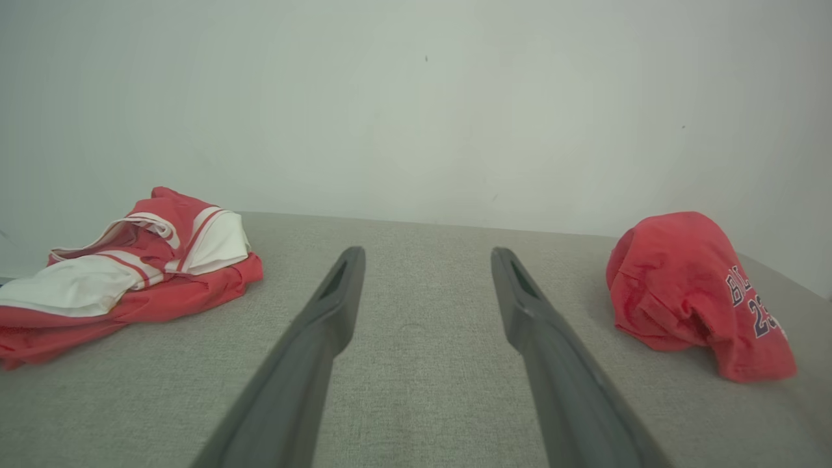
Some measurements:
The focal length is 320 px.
Side to side, the width of the garment is about 11 centimetres.
The estimate for the length of the garment is 16 centimetres.
